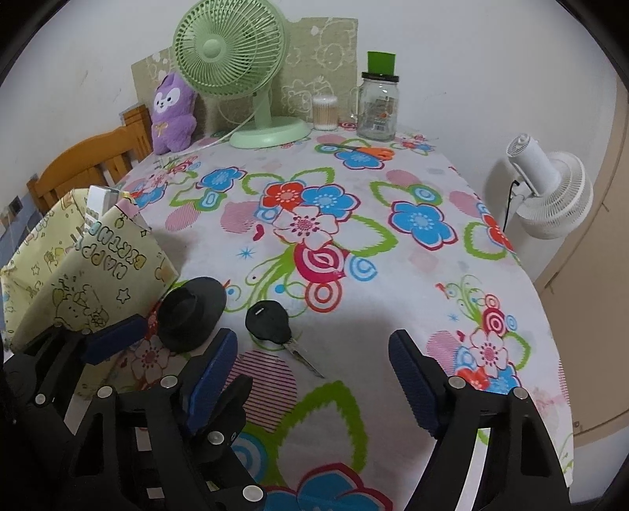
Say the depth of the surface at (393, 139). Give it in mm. approximately 423 millimeters
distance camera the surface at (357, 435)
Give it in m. approximately 0.119 meters
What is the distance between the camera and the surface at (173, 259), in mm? approximately 221 millimeters
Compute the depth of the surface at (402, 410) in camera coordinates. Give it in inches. approximately 5.0 inches
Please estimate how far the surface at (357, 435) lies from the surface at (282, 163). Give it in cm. approximately 35.8 centimeters
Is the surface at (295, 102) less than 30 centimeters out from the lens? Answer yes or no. no
